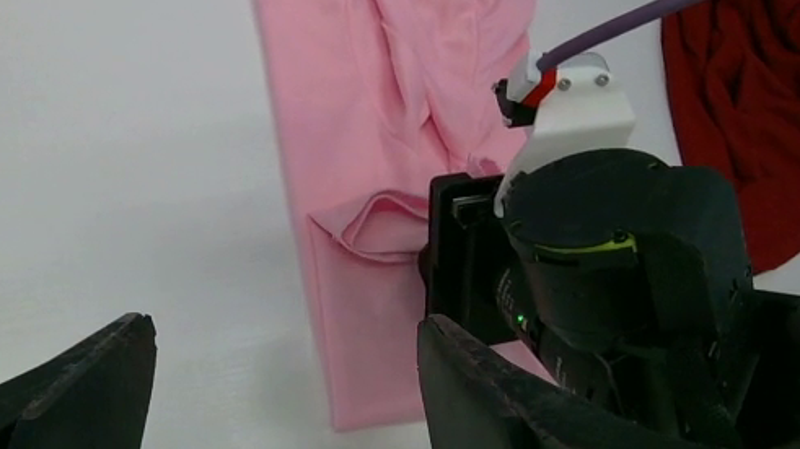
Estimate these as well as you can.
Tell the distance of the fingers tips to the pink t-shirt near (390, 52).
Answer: roughly 0.404 metres
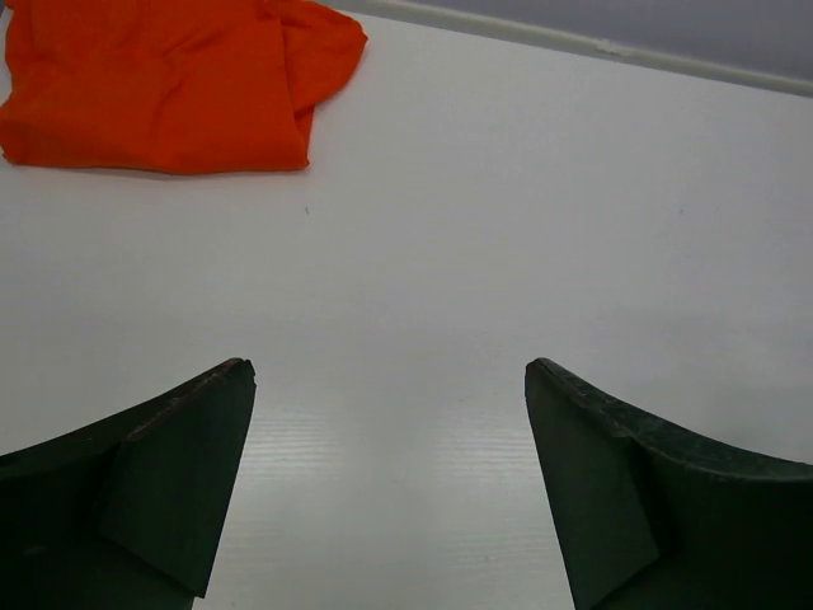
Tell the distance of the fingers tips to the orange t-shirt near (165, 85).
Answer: roughly 0.373 metres
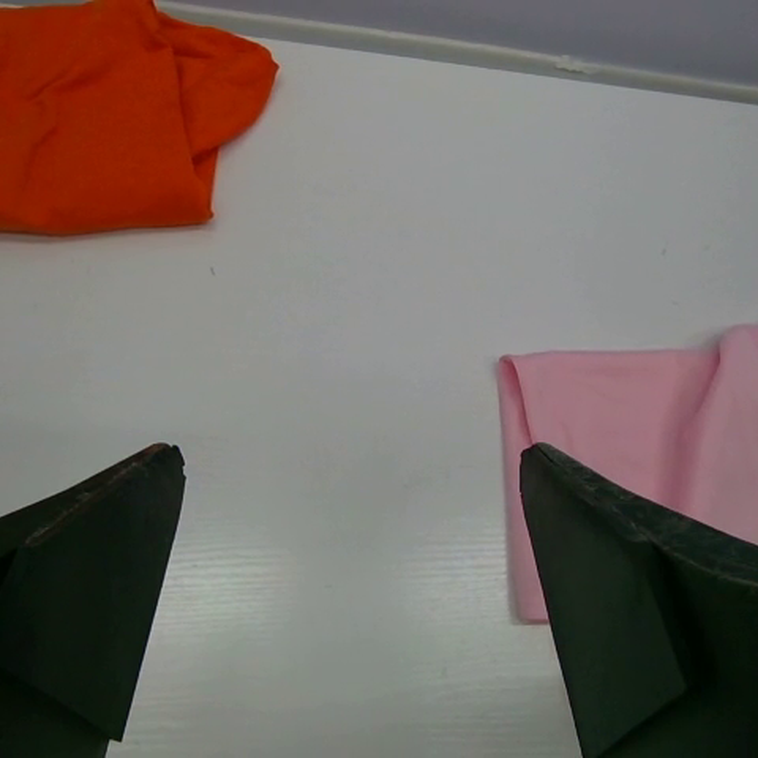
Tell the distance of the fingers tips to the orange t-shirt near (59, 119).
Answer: roughly 0.406 metres
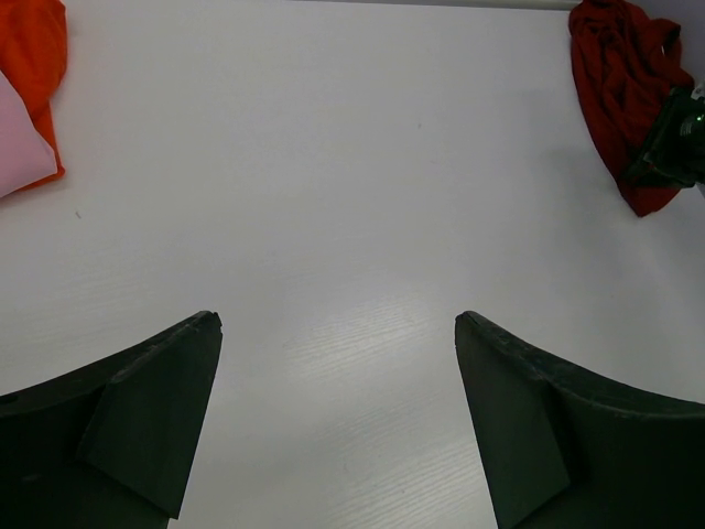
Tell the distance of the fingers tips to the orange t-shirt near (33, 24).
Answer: roughly 0.418 metres
